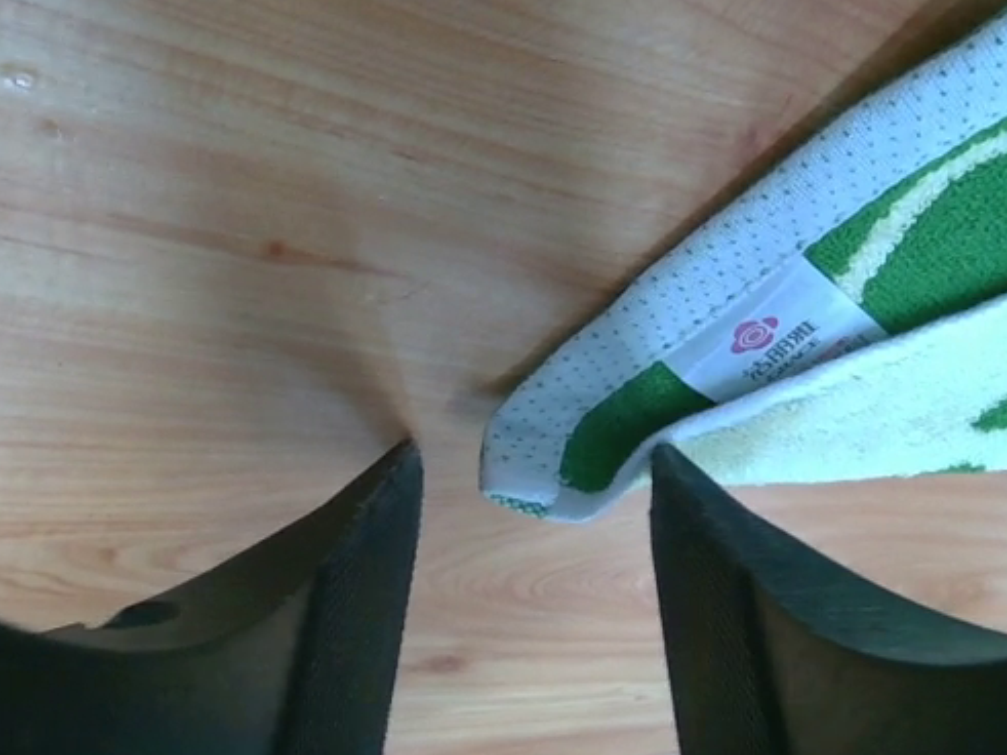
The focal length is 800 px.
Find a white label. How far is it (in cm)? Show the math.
Pixel: (796, 323)
Endpoints: (713, 398), (844, 293)
Size in the image = √((844 − 713)² + (398 − 293)²) = 168 px
Real size ≈ 3.0 cm
Distance = focal length × real size ÷ size in the image = 800 × 3.0 ÷ 168 = 14.3 cm
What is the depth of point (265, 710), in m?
0.063
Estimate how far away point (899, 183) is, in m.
0.119
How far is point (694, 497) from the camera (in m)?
0.112
